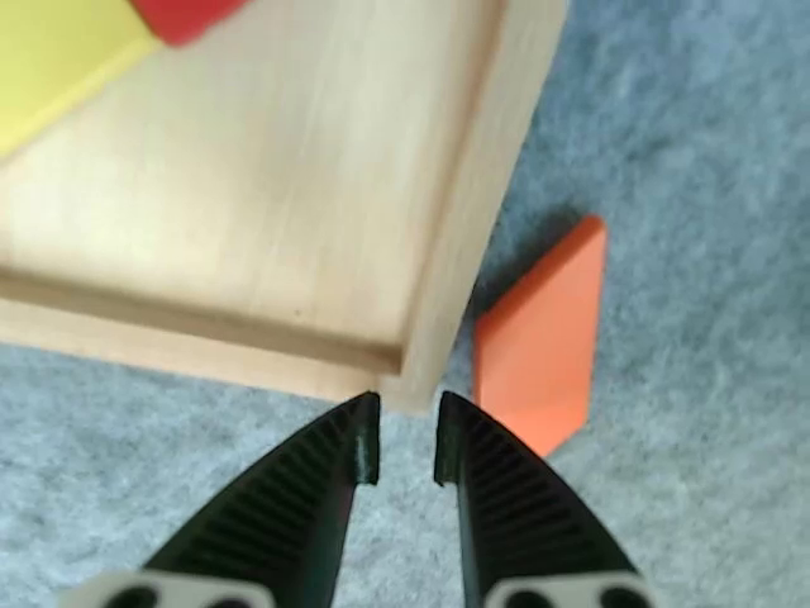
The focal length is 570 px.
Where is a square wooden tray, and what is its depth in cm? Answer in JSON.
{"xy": [253, 240], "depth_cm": 11.4}
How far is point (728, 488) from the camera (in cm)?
16.0
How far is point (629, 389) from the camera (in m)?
0.141
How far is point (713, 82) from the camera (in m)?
0.110
